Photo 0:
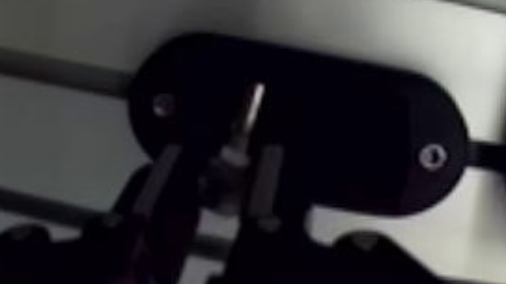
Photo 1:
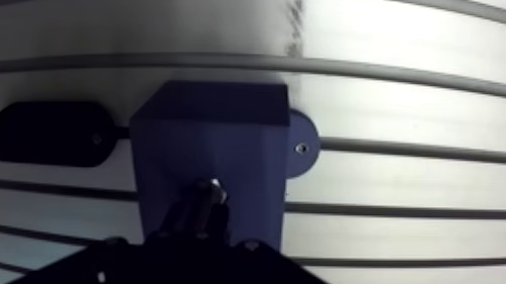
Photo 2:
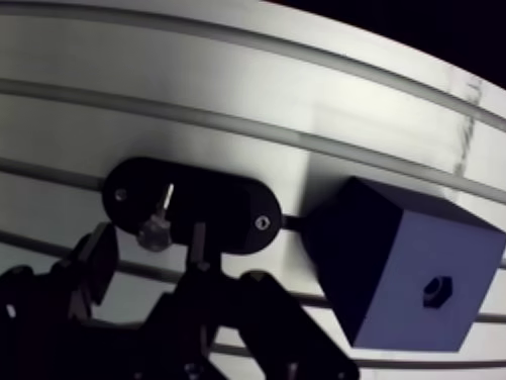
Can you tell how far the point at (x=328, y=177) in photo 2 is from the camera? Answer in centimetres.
23.0 centimeters
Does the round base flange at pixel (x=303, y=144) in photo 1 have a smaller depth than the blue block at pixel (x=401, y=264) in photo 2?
no
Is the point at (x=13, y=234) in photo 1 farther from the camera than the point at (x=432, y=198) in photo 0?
yes
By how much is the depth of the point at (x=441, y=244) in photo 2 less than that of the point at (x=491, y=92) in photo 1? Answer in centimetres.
5.7 centimeters
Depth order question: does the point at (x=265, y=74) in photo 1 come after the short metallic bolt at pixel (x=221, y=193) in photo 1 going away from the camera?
yes
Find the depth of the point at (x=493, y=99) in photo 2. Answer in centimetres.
22.6 centimeters
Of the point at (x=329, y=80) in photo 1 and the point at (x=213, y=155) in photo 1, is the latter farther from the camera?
no
